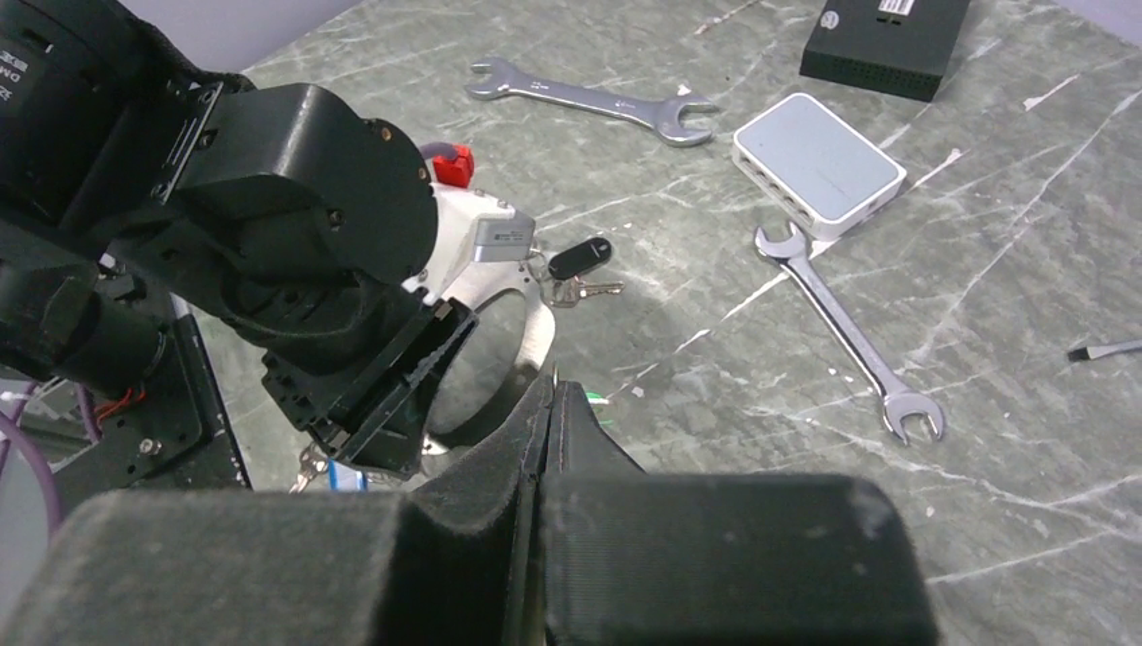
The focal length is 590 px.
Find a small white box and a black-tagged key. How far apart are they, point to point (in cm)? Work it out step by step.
Small white box: pixel (807, 158), depth ~ 40.7 cm
Black-tagged key: pixel (589, 255), depth ~ 42.5 cm
Difference across the image ~ 16.6 cm
Depth difference = 42.5 - 40.7 = 1.8 cm
Distance = sqrt(difference across the image**2 + depth difference**2) = sqrt(16.6**2 + 1.8**2) = 16.7 cm
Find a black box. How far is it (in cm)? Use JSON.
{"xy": [882, 41], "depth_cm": 43.5}
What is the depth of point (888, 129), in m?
0.431
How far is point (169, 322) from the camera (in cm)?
45.8
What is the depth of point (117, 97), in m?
0.185
